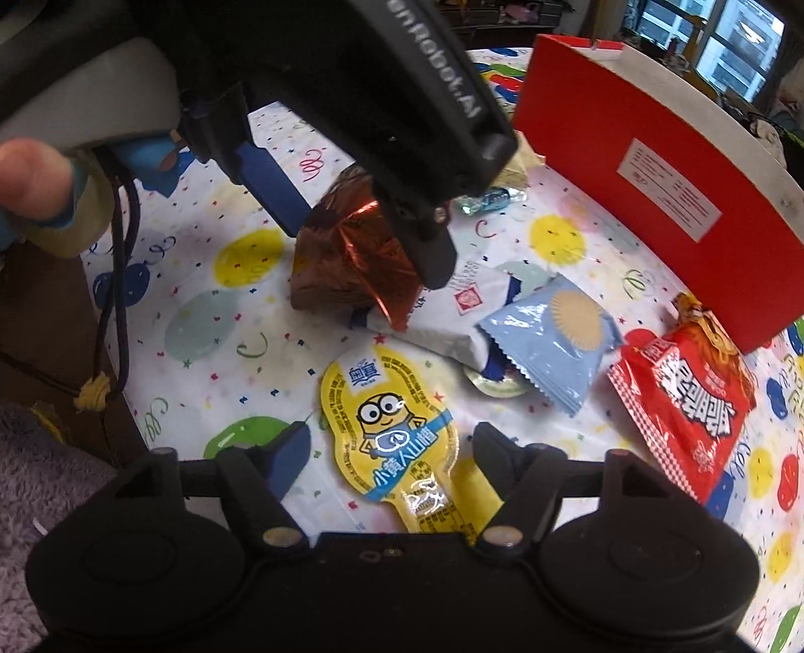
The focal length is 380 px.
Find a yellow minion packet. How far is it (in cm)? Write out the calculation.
Position in the image: (395, 438)
Edge pixels: (355, 489), (451, 414)
Apparent span = √((451 - 355)² + (489 - 414)²) = 122 px
Real span ≈ 5.3 cm
Depth = focal length × real span / apparent span = 380 × 5.3 / 122 = 16.5 cm
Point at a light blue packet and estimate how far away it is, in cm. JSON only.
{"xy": [557, 336], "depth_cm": 16.9}
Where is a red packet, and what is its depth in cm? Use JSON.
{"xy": [685, 389], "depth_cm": 15.8}
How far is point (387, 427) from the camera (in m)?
0.160
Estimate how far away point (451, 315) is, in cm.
17.5
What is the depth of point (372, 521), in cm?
14.8
